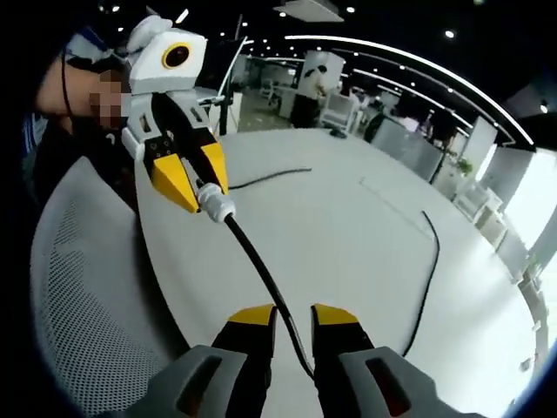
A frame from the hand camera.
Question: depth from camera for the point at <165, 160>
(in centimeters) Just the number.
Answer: 10.5

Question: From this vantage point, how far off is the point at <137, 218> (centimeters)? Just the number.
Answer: 27.8

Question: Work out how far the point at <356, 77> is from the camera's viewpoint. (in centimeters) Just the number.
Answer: 312.3

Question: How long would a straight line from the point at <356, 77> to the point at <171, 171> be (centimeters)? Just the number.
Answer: 470.1

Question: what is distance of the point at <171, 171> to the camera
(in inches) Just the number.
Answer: 4.2

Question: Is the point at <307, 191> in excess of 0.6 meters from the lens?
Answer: No.

